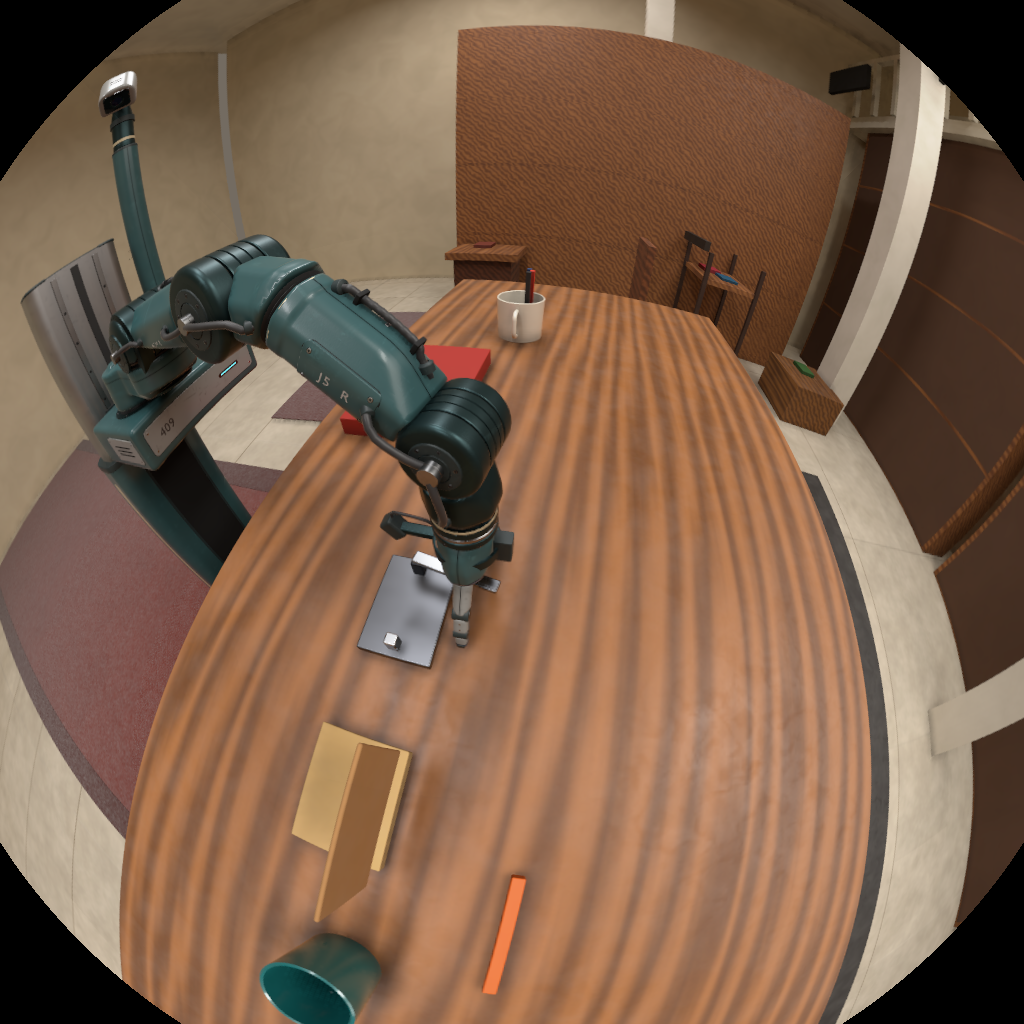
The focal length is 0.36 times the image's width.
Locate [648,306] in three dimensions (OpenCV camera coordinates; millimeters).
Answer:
(511, -769, 1162)

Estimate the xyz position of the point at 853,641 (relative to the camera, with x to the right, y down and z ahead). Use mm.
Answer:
(540, 205, 375)

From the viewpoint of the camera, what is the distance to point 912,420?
1552 millimetres

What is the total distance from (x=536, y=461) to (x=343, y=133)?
500.0 centimetres

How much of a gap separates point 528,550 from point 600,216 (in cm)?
296.4

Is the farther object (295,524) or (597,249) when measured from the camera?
(597,249)

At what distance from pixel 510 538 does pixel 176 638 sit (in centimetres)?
162.2

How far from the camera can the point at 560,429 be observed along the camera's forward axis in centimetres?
64.0

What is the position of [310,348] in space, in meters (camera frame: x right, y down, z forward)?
(-0.123, -0.100, 0.185)

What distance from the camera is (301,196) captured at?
113.70 inches

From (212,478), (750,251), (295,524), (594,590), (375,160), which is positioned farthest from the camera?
(375,160)

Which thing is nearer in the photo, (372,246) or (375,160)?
(375,160)

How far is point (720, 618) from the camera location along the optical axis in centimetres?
41.6

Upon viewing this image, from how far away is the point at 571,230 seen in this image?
7.534 ft

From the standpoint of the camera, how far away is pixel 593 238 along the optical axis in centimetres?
231.4

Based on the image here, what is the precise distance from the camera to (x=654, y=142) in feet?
5.109

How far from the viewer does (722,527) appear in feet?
1.680

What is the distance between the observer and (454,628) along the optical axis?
14.53 inches

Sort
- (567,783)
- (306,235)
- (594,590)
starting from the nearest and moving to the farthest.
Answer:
(567,783), (594,590), (306,235)

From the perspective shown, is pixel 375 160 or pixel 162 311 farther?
pixel 375 160

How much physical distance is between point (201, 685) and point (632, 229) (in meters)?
3.356

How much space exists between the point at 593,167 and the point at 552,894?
3.416m

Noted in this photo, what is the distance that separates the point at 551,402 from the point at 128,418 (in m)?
0.750
